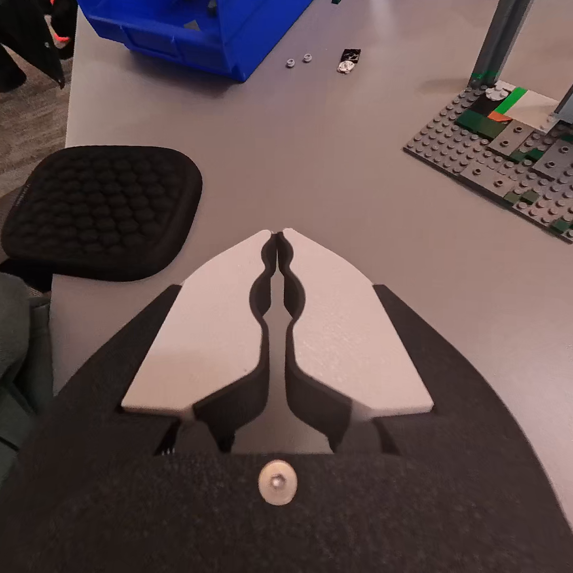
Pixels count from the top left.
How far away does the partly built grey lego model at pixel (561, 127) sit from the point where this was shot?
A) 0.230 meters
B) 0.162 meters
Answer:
A)
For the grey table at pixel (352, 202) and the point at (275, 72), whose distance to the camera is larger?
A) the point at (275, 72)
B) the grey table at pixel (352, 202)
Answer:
A)
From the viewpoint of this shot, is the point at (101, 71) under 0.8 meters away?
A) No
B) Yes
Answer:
B)
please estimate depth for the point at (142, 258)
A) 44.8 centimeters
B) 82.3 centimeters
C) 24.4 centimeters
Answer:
C)
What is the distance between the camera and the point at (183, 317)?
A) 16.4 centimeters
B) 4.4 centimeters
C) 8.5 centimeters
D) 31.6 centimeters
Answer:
C)
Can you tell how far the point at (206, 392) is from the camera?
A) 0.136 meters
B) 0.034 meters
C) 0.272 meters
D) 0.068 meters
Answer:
D)
